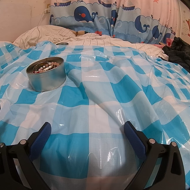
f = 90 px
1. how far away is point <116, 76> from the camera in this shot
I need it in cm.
19.3 centimeters
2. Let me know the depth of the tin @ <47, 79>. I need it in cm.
16.4 centimeters
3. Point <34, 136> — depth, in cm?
6.8 centimeters
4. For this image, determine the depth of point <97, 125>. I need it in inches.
4.4 inches
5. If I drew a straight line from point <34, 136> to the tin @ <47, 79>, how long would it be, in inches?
4.9 inches
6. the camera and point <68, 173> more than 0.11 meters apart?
no
